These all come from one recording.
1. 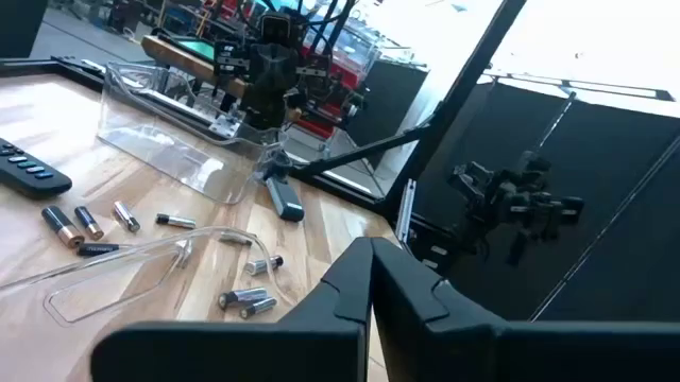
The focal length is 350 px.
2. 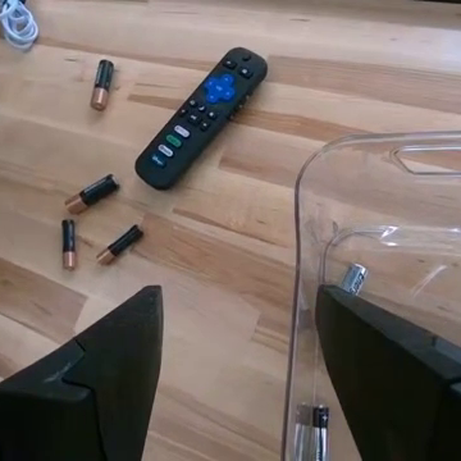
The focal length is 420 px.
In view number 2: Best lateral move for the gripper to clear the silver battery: left.
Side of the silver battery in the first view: left.
